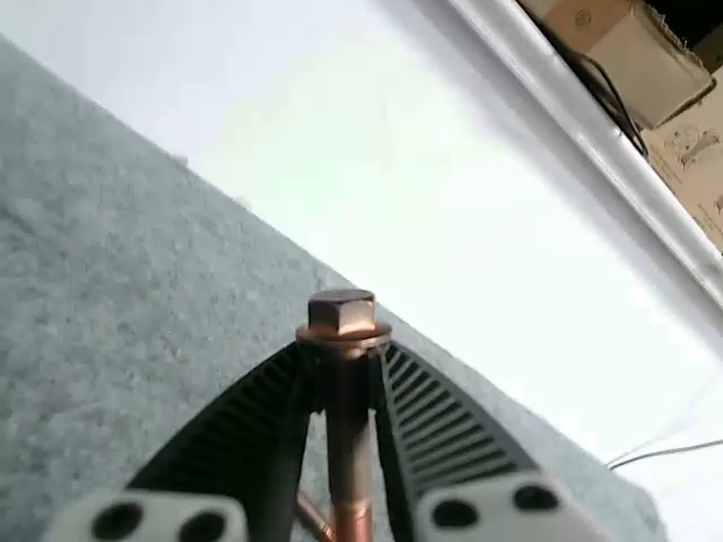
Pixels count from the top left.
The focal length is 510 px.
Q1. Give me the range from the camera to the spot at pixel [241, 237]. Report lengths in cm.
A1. Close to 42.8 cm.

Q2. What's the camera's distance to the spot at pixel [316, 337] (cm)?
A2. Looks like 11.5 cm.

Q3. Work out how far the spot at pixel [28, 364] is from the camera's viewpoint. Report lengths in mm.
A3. 218 mm.

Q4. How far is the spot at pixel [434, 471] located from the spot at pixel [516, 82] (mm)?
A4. Around 415 mm.

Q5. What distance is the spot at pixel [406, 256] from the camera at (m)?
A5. It's roughly 0.515 m from the lens.

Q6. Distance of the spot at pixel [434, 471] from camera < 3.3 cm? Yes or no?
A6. no

